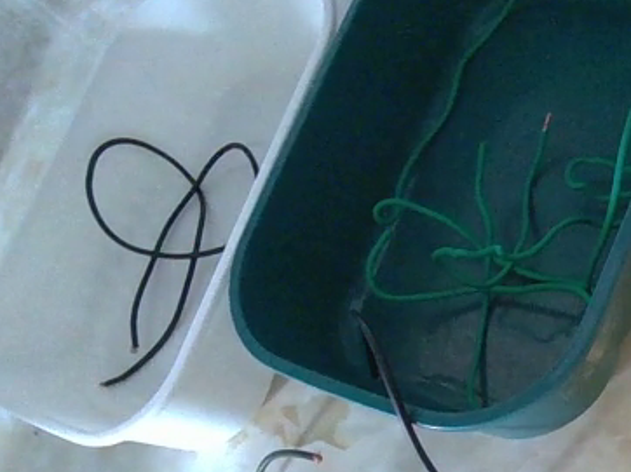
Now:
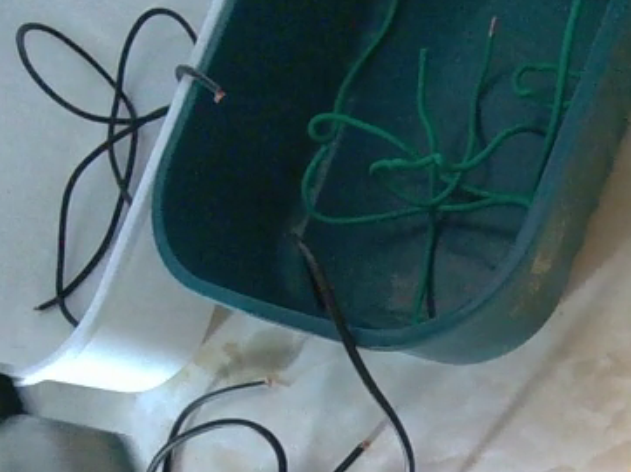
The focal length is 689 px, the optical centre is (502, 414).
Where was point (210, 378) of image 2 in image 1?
[268, 439]
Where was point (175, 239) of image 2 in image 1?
[251, 315]
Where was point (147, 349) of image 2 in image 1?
[214, 412]
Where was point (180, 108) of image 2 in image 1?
[260, 195]
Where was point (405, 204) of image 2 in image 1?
[461, 283]
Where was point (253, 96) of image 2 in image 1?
[325, 183]
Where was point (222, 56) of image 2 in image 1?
[300, 148]
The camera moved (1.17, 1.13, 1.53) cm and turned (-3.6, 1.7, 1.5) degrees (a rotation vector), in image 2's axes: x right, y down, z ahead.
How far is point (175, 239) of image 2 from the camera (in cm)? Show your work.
Match in image 1: (251, 315)
Lens distortion: small
With the camera's turn undone = (251, 315) rotated by (3.6, -1.7, -1.5) degrees = (222, 276)
Shift in x = 222 − 175 = 47 px
Pixels from centre = 222 − 502 = -280 px
Depth = (focal length × move right − pixels from centre × move ahead) ÷ shift = (689 × 1.17 − (-280) × 1.53) ÷ 47 = (806.13 − (-428.4)) ÷ 47 = 1234.53 ÷ 47 = 26.3 cm
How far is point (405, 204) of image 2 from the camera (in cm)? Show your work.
Match in image 1: (461, 283)
Lens distortion: small
With the camera's turn undone = (461, 283) rotated by (3.6, -1.7, -1.5) degrees = (436, 239)
Shift in y = 239 − 204 = 35 px
Pixels from centre = 239 − 414 = -175 px
Depth = (focal length × move down − pixels from centre × move ahead) ÷ shift = (689 × 1.13 − (-175) × 1.53) ÷ 35 = (778.57 − (-267.75)) ÷ 35 = 1046.32 ÷ 35 = 29.9 cm
